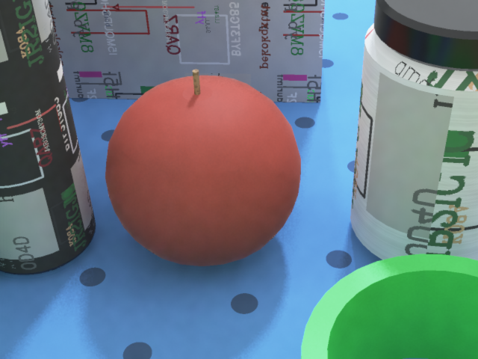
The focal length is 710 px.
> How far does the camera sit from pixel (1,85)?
25.3 centimeters
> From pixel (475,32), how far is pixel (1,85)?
16.5 centimeters
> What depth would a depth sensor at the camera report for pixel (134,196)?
27.6 centimeters
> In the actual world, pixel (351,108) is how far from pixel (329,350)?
20.9 centimeters
